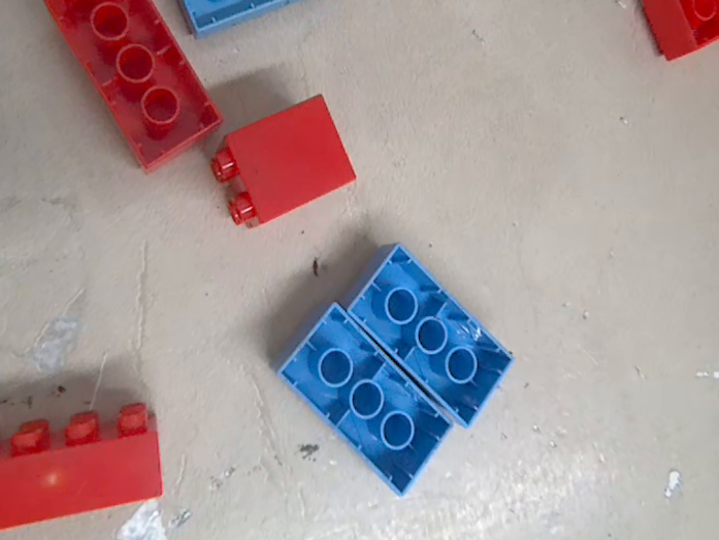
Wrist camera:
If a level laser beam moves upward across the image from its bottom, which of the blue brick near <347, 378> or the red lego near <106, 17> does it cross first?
the blue brick
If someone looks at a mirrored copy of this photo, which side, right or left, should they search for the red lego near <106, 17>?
right
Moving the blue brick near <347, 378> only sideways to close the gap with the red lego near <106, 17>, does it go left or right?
left
